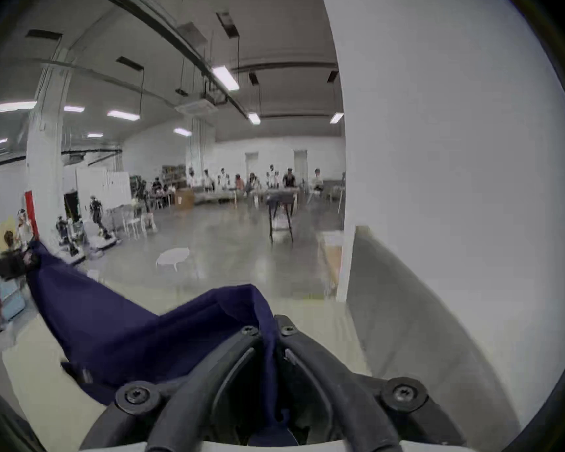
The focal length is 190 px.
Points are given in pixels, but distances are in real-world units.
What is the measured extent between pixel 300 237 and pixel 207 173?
5.306 m

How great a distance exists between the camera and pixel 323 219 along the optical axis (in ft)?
14.849

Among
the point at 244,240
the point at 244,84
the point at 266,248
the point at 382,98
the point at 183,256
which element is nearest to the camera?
the point at 382,98

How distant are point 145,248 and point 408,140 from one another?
3.915 meters

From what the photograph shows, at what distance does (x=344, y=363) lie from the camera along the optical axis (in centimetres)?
52.7

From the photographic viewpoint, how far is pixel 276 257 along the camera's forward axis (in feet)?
8.426

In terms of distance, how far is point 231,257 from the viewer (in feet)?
8.427

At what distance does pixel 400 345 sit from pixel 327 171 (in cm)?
683.0

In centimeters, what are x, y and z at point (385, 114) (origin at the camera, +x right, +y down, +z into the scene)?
(38.1, -41.0, 54.9)

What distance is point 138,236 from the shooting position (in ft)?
11.566

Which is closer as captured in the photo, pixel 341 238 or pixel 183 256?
pixel 183 256

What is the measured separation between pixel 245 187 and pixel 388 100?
6.751m

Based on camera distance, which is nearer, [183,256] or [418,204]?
[418,204]

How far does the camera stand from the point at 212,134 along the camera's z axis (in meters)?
6.580

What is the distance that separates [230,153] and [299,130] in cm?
276.1

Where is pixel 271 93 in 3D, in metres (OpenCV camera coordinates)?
(-0.342, -5.309, 6.313)

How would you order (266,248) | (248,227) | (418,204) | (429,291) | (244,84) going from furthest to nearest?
(244,84) → (248,227) → (266,248) → (418,204) → (429,291)

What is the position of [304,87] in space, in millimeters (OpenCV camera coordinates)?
(957, -5481, 6119)

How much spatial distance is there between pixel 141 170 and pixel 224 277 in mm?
7560

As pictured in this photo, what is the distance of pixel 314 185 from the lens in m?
6.786

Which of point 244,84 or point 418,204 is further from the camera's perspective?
point 244,84

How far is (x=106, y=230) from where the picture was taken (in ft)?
9.659

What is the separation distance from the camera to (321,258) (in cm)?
248.5
